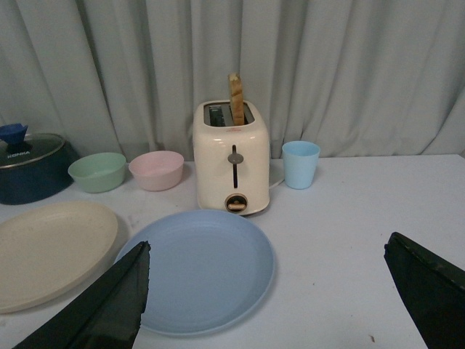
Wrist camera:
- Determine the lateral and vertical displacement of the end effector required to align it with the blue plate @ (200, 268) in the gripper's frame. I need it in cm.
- 5.7 cm left, then 25.8 cm down
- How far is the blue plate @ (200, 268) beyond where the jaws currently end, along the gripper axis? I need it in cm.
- ~22.5 cm
